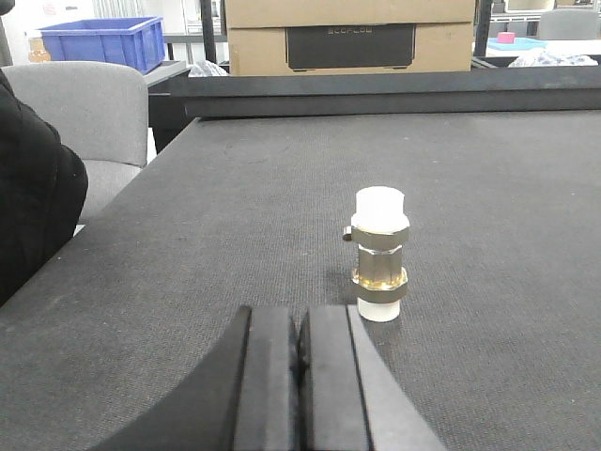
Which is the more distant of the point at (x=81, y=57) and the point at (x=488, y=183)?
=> the point at (x=81, y=57)
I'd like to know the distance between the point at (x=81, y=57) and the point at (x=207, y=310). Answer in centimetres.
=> 136.5 centimetres
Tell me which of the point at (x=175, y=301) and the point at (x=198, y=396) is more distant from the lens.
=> the point at (x=175, y=301)
